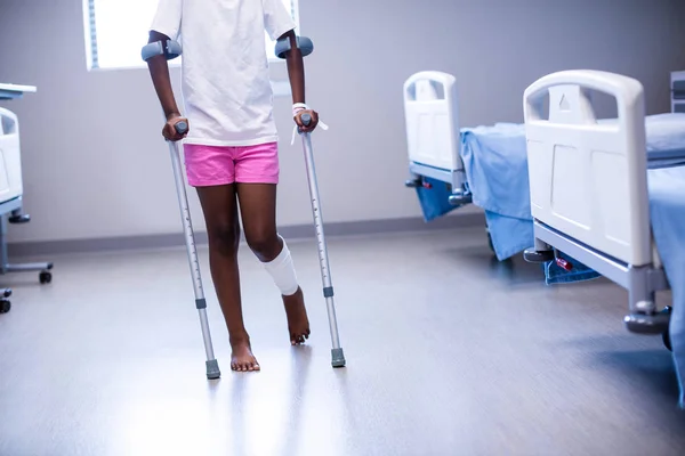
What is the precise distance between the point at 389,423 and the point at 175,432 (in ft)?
1.84

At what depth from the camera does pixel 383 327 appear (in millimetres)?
3504

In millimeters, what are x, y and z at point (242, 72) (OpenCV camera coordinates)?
(-312, -487, 2904)

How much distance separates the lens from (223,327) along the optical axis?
368cm

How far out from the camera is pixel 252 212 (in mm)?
2982

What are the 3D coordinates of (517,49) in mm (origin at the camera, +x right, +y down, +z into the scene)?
(1156, -1179, 6125)

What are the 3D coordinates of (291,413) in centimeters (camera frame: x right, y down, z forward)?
(-14, 51, 253)

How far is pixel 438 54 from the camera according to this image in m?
6.07

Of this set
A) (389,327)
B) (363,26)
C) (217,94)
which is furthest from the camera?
(363,26)

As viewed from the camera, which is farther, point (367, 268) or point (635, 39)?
point (635, 39)

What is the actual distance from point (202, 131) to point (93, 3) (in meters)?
3.53

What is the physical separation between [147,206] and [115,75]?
86 centimetres

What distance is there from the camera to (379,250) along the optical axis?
548cm

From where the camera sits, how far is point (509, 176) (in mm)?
4301

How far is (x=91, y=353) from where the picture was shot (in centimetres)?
336

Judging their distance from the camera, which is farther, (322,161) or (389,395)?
(322,161)

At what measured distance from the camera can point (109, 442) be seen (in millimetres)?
2371

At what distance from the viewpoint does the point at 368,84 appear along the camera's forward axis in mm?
6035

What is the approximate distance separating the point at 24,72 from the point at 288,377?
12.5 ft

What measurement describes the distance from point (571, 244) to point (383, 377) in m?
0.69

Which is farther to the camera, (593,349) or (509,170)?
(509,170)

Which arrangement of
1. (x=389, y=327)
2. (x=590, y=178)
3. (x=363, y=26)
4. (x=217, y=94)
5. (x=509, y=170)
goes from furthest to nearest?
(x=363, y=26) → (x=509, y=170) → (x=389, y=327) → (x=217, y=94) → (x=590, y=178)

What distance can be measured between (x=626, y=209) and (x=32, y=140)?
15.2 feet
